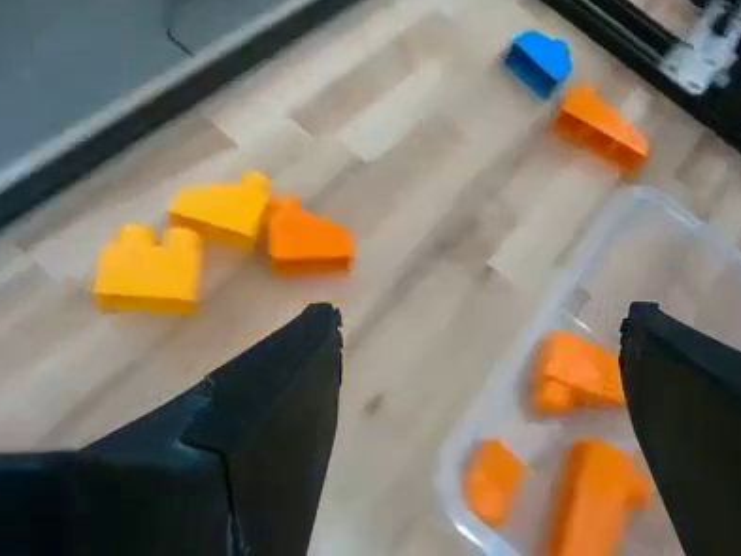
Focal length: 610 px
how far left or right do the fingers have to go to be in line with the small yellow block at column 148, row 272
[mm] Left 201 mm
By how much should the gripper move forward to bring its tips level with the small yellow block at column 148, row 272, in mm? About 279 mm
